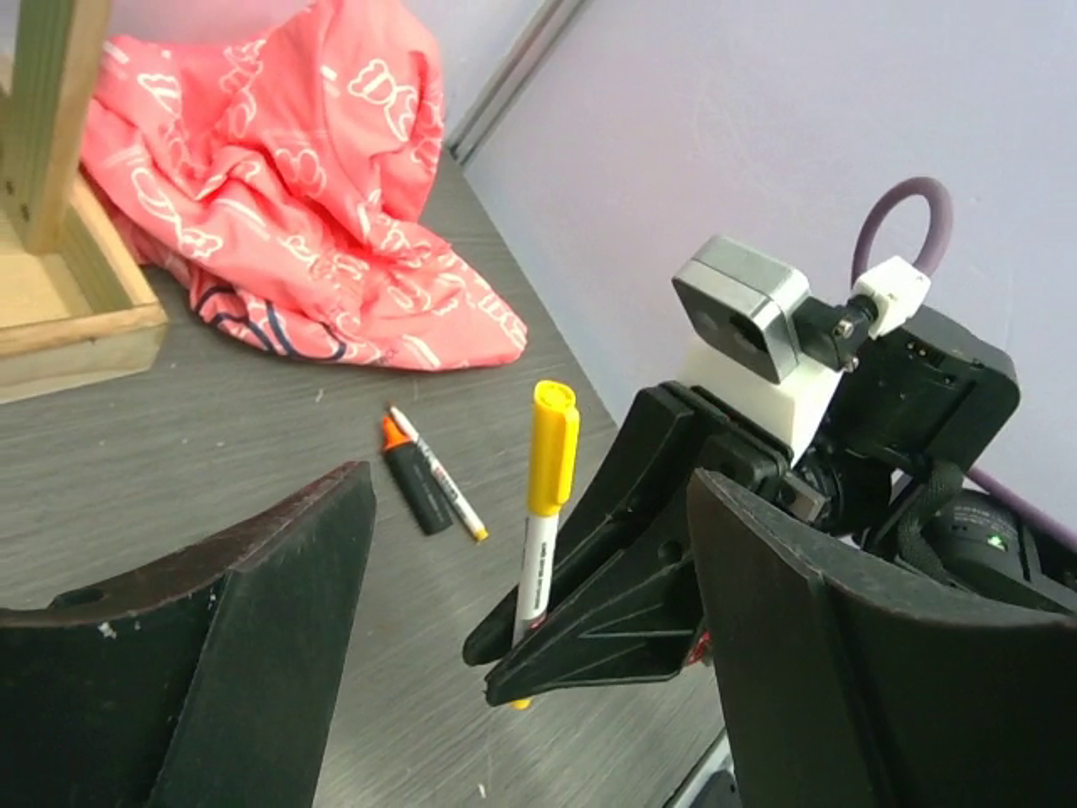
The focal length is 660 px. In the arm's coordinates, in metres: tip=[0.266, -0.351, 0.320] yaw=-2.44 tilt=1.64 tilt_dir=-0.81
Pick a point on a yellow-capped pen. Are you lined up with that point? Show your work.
Yellow-capped pen: pixel (556, 433)
Going straight down, the gripper lands at: (158, 783)
Offset right in the image ≈ 0.016 m
Offset up in the image ≈ 0.032 m
Image right, in the arm's axes = (cos(yaw), sin(yaw)) = (cos(-2.44), sin(-2.44)) = (-0.764, -0.645)
Image up, in the arm's axes = (-sin(yaw), cos(yaw)) = (0.645, -0.764)
Move = offset right × image right + offset up × image up = 0.016 × (-0.764, -0.645) + 0.032 × (0.645, -0.764) = (0.008, -0.035) m
Goal = tip + move = (0.266, -0.351) + (0.008, -0.035) = (0.274, -0.386) m
Length of the move = √(0.008² + (-0.035)²) = 0.036 m
Lined up (within 0.02 m)? 0.036 ≥ 0.02, so no
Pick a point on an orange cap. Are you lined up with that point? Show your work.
Orange cap: pixel (394, 438)
Going straight down, the gripper lands at: (158, 783)
Offset right in the image ≈ 0.072 m
Offset up in the image ≈ 0.248 m
Image right, in the arm's axes = (cos(yaw), sin(yaw)) = (cos(-2.44), sin(-2.44)) = (-0.764, -0.645)
Image up, in the arm's axes = (-sin(yaw), cos(yaw)) = (0.645, -0.764)
Move = offset right × image right + offset up × image up = 0.072 × (-0.764, -0.645) + 0.248 × (0.645, -0.764) = (0.105, -0.236) m
Goal = tip + move = (0.266, -0.351) + (0.105, -0.236) = (0.371, -0.587) m
Length of the move = √(0.105² + (-0.236)²) = 0.258 m
Lined up (within 0.02 m)? 0.258 ≥ 0.02, so no
